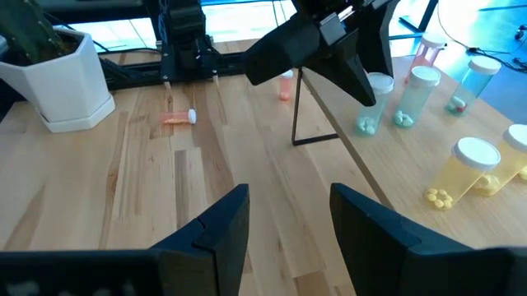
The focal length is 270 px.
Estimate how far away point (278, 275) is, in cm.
32.2
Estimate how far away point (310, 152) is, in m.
0.468
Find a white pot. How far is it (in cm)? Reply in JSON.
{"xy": [61, 83], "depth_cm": 42.3}
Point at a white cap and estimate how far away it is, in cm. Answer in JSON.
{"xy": [474, 151], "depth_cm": 18.3}
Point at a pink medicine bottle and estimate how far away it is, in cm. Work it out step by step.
Pixel: (432, 40)
Endpoints: (415, 56), (433, 63)
Span in the image = sqrt((433 - 415)^2 + (63 - 56)^2) = 19 px
Real span ≈ 2.3 cm
Distance from the camera = focal length * real span / span in the image = 270 * 2.3 / 19 = 32.7 cm
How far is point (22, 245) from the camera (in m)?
0.339
